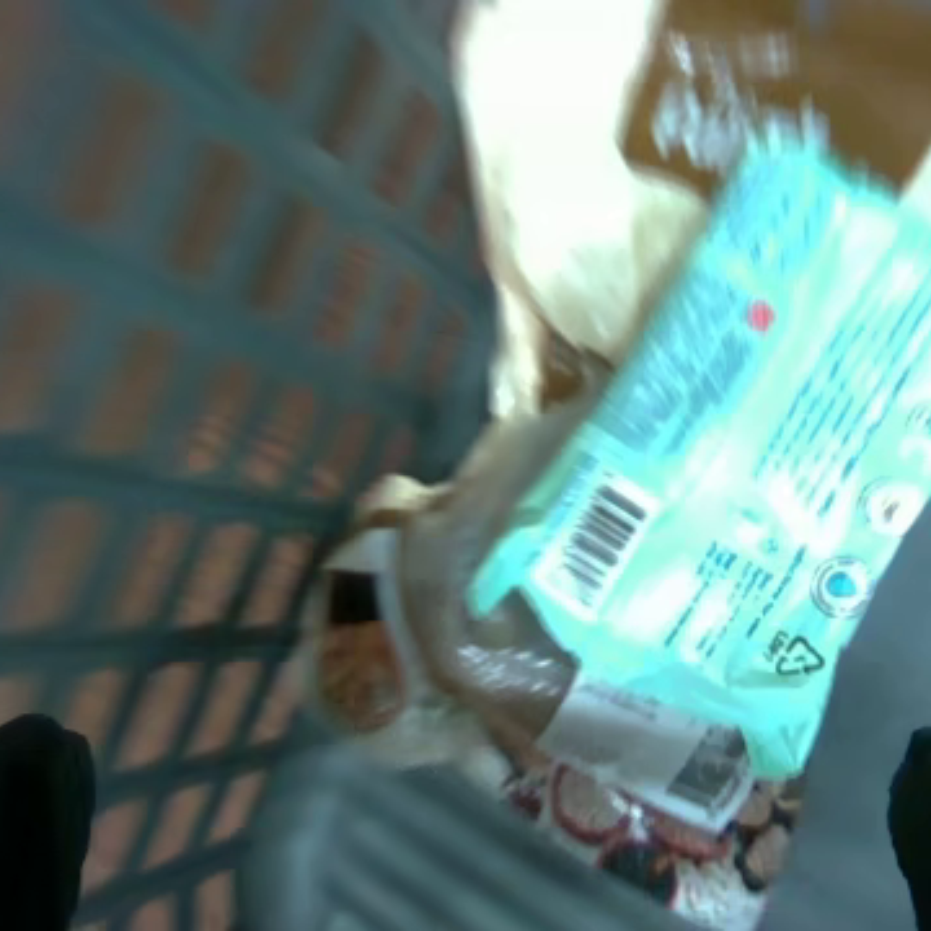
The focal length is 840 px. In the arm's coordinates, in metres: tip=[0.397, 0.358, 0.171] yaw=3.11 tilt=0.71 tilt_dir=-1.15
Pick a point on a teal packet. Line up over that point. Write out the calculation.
Teal packet: at (764, 443)
Where the gripper would land: (627, 692)
Error right in the picture ≈ 0.030 m
Error up in the picture ≈ 0.051 m
Picture right, in the arm's axes = (cos(yaw), sin(yaw)) = (cos(3.11), sin(3.11)) = (-1.000, 0.032)
Picture up, in the arm's axes = (-sin(yaw), cos(yaw)) = (-0.032, -1.000)
Move = error right · picture right + error up · picture up = 0.030 · (-1.000, 0.032) + 0.051 · (-0.032, -1.000) = (-0.032, -0.050) m
Goal = tip + move = (0.397, 0.358) + (-0.032, -0.050) = (0.365, 0.308) m
Length of the move = √((-0.032)² + (-0.050)²) = 0.059 m
Lined up already (within 0.02 m)? 0.059 ≥ 0.02, so no
